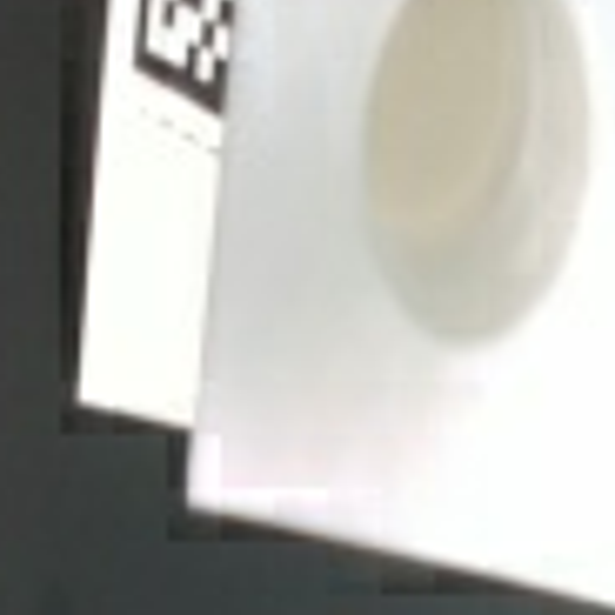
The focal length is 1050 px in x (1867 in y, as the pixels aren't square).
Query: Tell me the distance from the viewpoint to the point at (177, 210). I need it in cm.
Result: Along the camera's viewing axis, the point at (177, 210) is 16.9 centimeters out.
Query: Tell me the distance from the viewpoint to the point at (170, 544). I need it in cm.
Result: Along the camera's viewing axis, the point at (170, 544) is 18.9 centimeters out.
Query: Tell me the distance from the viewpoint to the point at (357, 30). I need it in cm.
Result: Along the camera's viewing axis, the point at (357, 30) is 11.5 centimeters out.
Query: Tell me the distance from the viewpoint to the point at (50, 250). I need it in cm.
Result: Along the camera's viewing axis, the point at (50, 250) is 17.8 centimeters out.
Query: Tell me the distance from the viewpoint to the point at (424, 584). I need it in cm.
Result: Along the camera's viewing axis, the point at (424, 584) is 19.8 centimeters out.
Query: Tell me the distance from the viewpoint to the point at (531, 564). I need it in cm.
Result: Along the camera's viewing axis, the point at (531, 564) is 12.6 centimeters out.
